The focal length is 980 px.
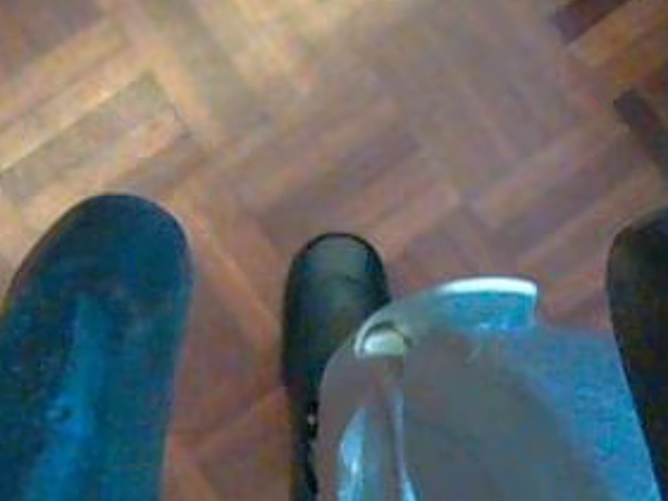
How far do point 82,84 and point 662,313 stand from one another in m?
0.610

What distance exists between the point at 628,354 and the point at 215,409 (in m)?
0.570

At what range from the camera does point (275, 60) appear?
26.00 inches

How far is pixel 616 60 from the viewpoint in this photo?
0.673m

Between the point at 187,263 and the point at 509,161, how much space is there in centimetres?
59.0

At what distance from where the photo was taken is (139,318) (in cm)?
7.7

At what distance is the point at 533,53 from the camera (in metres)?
0.670

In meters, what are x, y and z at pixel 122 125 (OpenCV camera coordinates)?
(-0.146, -0.086, 0.654)

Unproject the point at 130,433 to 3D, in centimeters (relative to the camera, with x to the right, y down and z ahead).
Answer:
(-1.5, 1.3, 7.1)

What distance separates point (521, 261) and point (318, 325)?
152mm

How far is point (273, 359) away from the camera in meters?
0.657

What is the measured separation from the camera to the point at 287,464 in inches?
25.86

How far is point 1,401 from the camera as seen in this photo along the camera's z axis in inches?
2.54

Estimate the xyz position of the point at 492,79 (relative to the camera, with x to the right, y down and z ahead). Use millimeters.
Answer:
(110, -119, 668)

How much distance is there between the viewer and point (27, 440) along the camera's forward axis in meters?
0.062

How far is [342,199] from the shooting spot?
660 millimetres
